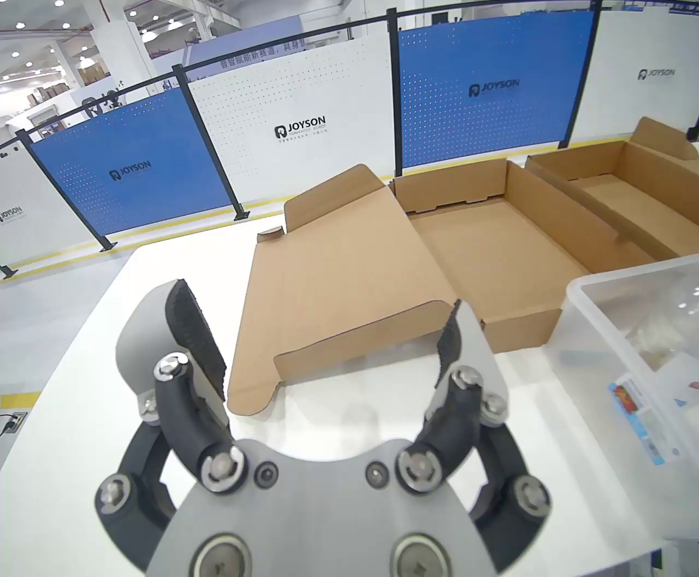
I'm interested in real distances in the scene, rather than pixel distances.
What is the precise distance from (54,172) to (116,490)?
10.852 ft

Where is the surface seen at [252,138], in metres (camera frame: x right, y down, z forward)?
(-0.626, -1.225, 2.054)

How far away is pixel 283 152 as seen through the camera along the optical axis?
214.3 centimetres

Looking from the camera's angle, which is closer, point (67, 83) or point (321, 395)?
point (321, 395)

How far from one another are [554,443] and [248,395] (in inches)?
11.50

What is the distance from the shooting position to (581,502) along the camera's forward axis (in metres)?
0.18

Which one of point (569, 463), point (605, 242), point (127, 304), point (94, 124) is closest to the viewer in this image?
point (569, 463)

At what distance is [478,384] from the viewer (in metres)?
0.08

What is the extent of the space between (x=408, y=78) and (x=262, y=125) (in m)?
1.13

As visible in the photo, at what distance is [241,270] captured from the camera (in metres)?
0.47

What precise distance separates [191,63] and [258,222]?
219.2cm

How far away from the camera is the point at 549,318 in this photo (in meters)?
0.24

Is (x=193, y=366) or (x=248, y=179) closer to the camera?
(x=193, y=366)

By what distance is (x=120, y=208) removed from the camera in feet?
7.84

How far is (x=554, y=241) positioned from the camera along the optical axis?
0.38m

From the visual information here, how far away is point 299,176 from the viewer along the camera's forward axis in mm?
2299

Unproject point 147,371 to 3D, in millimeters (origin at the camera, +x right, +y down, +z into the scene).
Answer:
(-64, 28, 88)

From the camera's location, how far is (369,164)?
2256 millimetres

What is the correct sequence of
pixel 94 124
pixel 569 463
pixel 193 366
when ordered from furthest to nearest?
1. pixel 94 124
2. pixel 569 463
3. pixel 193 366

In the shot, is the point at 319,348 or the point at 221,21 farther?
the point at 221,21

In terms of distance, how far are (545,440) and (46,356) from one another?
2428mm

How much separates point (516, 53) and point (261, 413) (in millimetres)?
2770

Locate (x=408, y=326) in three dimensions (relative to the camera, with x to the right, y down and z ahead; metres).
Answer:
(0.071, 0.032, 0.237)
